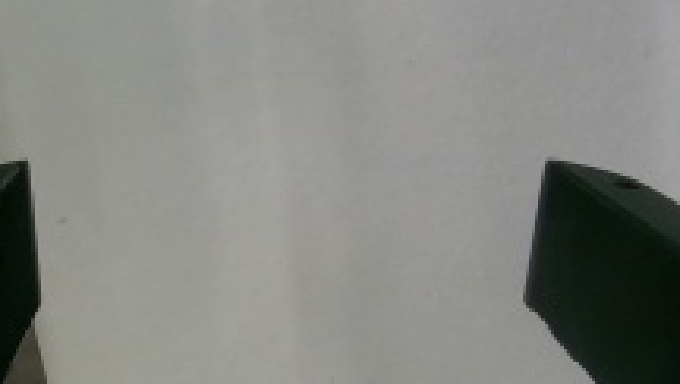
[INFO] the spot at pixel (209, 102) distance to camera: 21.5cm
[INFO] the spot at pixel (48, 162) distance to camera: 21.5cm
[INFO] the spot at pixel (284, 187) distance to camera: 22.2cm
[INFO] the spot at pixel (215, 99) distance to camera: 21.5cm
[INFO] the spot at pixel (483, 193) distance to camera: 22.6cm
